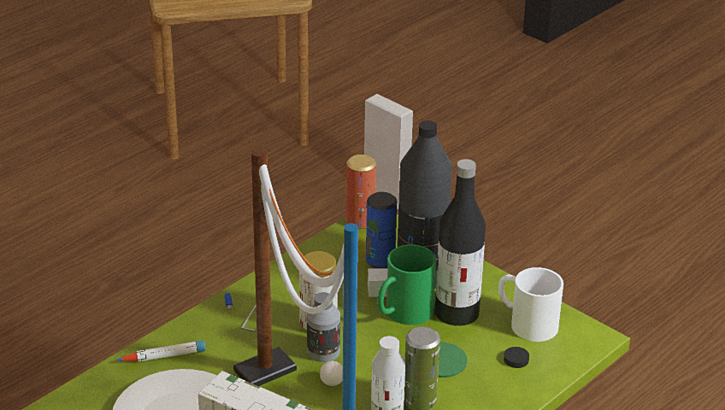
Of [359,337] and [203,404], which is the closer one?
[203,404]

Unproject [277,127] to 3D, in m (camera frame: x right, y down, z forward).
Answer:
(-0.253, -0.230, 4.499)

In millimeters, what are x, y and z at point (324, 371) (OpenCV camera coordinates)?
(-61, 266, 2407)

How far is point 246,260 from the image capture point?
12.963 ft

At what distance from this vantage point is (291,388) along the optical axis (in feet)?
7.943

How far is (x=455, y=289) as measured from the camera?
251.5cm

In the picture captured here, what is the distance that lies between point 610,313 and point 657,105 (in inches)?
41.98

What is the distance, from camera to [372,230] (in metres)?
2.644

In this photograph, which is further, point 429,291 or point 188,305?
point 188,305

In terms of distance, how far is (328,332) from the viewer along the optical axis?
8.011 feet

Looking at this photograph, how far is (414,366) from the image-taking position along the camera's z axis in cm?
232.8

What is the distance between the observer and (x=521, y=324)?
8.270ft

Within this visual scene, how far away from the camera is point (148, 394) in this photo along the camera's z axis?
239.1cm

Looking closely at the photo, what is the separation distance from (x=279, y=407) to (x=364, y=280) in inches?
24.34

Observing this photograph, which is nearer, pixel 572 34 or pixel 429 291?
pixel 429 291

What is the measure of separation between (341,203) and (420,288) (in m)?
1.669

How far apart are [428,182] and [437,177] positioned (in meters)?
0.017
